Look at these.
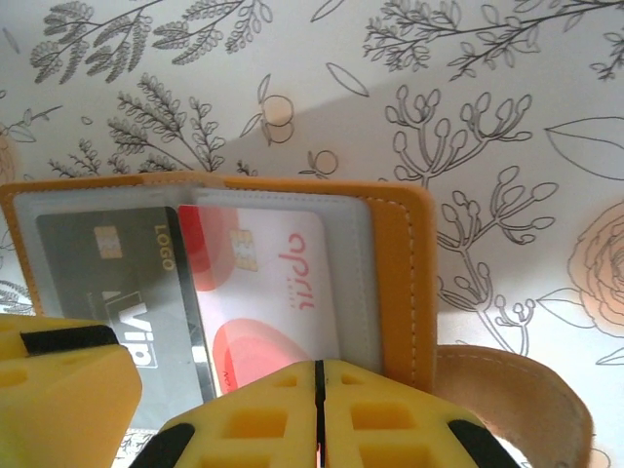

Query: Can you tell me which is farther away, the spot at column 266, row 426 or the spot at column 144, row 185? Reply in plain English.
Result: It's the spot at column 144, row 185.
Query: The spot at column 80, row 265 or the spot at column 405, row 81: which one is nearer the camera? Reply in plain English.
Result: That's the spot at column 405, row 81.
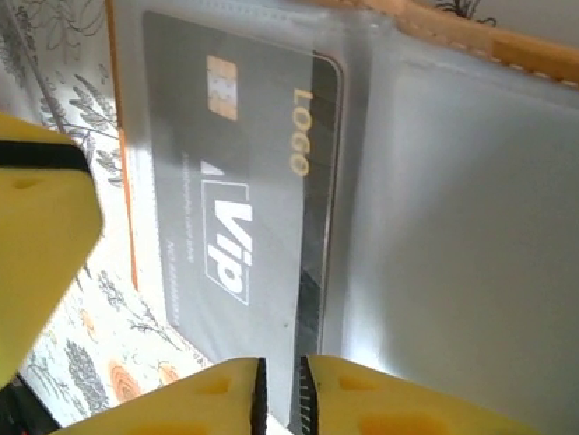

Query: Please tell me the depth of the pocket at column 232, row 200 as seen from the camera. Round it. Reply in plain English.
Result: 4 inches.
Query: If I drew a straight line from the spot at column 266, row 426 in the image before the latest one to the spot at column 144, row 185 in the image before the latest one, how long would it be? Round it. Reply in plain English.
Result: Straight line: 3 inches.
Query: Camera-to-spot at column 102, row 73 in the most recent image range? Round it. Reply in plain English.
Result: The depth is 6 inches.
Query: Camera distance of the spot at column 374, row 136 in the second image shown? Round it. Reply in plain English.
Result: It's about 3 inches away.
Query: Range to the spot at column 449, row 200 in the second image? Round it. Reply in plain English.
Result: It's 3 inches away.
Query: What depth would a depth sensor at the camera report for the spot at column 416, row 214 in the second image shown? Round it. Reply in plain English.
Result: Somewhere near 3 inches.
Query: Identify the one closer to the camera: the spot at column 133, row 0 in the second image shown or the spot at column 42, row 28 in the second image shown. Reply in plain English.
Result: That would be the spot at column 133, row 0 in the second image shown.
